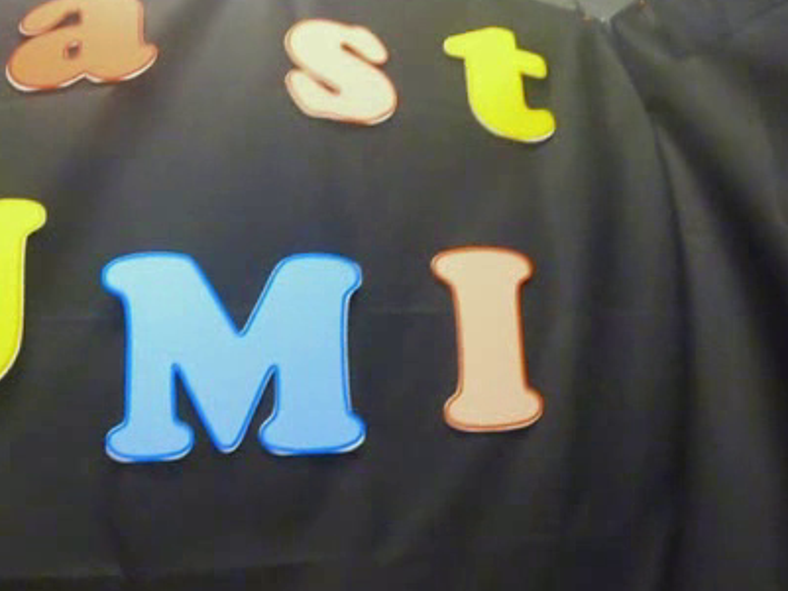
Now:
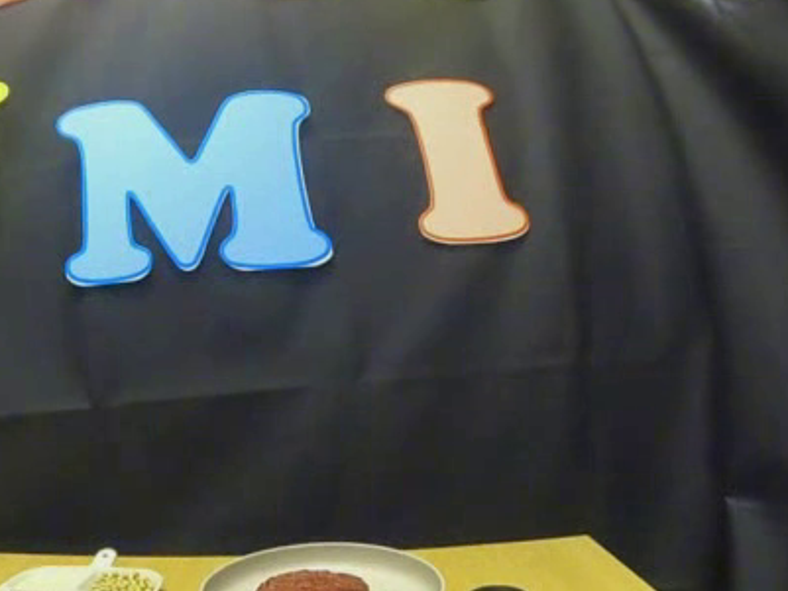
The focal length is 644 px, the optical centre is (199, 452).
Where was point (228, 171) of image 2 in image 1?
[275, 347]
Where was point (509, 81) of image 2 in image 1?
[548, 249]
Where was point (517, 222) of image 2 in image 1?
[532, 409]
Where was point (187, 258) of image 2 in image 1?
[228, 439]
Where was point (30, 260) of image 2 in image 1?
[61, 417]
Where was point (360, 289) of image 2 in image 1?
[381, 471]
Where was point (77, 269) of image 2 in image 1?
[117, 444]
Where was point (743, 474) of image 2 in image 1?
out of view
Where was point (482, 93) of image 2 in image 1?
[523, 266]
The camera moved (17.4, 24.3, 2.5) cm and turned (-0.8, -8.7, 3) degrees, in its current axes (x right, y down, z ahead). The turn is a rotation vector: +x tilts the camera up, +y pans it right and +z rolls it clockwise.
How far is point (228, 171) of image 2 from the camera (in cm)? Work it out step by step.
Same point in image 1: (275, 347)
Lens distortion: too large to triangulate
Estimated depth: about 77.5 cm
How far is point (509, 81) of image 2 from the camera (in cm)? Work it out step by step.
Same point in image 1: (548, 249)
Lens distortion: too large to triangulate
Estimated depth: about 71.3 cm
